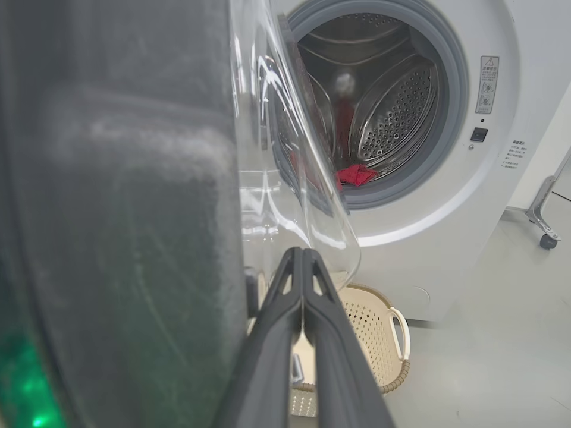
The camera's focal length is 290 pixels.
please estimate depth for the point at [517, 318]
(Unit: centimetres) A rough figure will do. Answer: 66 cm
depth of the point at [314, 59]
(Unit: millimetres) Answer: 665 mm
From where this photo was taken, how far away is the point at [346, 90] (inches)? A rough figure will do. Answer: 28 in
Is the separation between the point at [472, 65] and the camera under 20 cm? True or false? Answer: false
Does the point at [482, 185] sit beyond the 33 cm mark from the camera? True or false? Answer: true
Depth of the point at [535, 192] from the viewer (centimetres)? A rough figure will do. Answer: 98 cm
